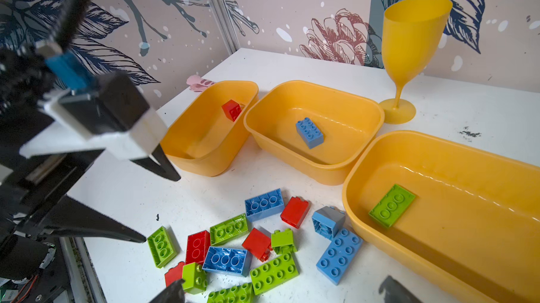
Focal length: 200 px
If paper is unrolled rightward across the image from beyond both, which of the small red lego seen at (199,239) or the small green brick seen at (396,201) vanishes under it second?
the small green brick
Starting at the middle of the photo, does the path to the small green brick seen at (396,201) head away from or towards the right border?
towards
If this photo were mirrored horizontally, on which side of the gripper would the small red lego seen at (199,239) appear, left or right?
right
